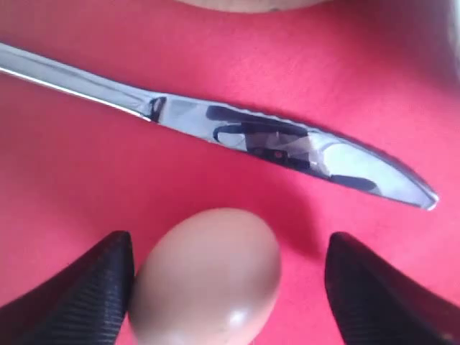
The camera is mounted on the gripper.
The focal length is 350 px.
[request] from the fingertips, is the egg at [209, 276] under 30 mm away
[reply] Yes
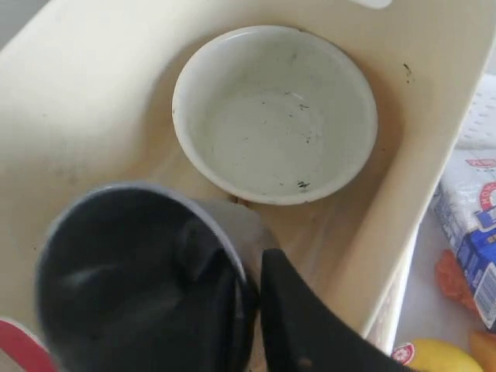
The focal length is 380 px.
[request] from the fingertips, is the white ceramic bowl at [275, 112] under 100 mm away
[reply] No
